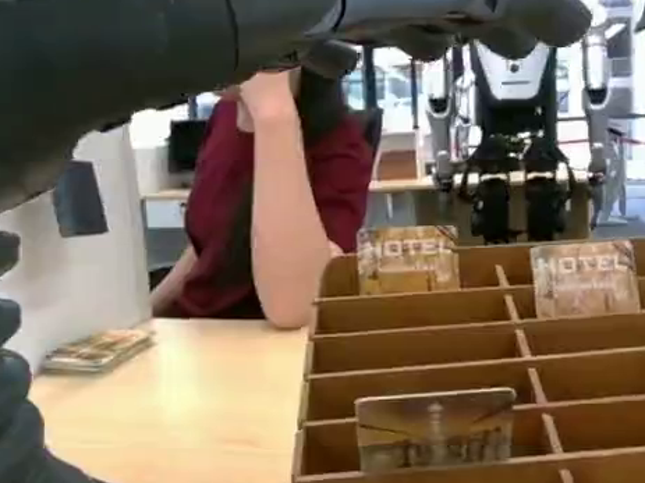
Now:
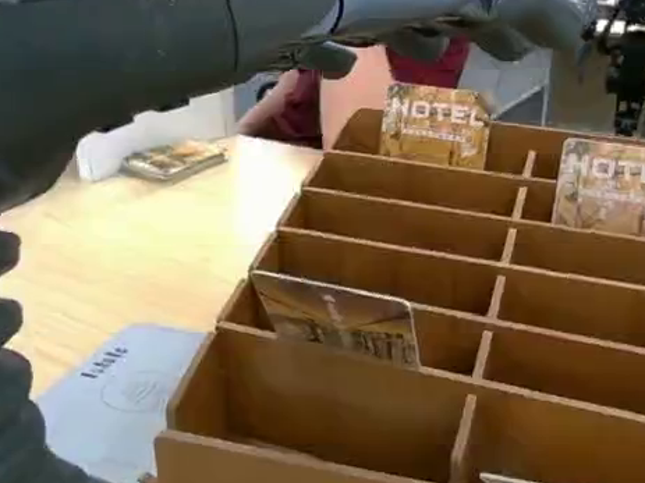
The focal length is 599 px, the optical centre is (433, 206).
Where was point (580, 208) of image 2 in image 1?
[557, 302]
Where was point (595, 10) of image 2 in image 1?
[449, 166]
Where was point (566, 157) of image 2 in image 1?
[535, 263]
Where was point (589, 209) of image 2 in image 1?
[565, 301]
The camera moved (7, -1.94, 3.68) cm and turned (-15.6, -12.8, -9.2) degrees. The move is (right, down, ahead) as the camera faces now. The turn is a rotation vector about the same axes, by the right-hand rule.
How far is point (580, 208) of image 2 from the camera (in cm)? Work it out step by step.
Same point in image 1: (557, 302)
Lens distortion: small
Without the rotation = (557, 302) rotated by (15.6, 12.8, 9.2) degrees = (699, 170)
Parallax in x = 699 - 580 = 119 px
Pixels from centre = 699 - 433 = 266 px
Depth = (focal length · move right - pixels from centre · move ahead) / parallax = (599 · 7 - 266 · 3.68) / 119 = (4193 - 978.88) / 119 = 3214.12 / 119 = 27.0 cm
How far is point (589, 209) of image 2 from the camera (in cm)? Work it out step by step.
Same point in image 1: (565, 301)
Lens distortion: small
Without the rotation = (565, 301) rotated by (15.6, 12.8, 9.2) degrees = (708, 170)
Parallax in x = 708 - 589 = 119 px
Pixels from centre = 708 - 433 = 275 px
Depth = (focal length · move right - pixels from centre · move ahead) / parallax = (599 · 7 - 275 · 3.68) / 119 = (4193 - 1012) / 119 = 3181 / 119 = 26.7 cm
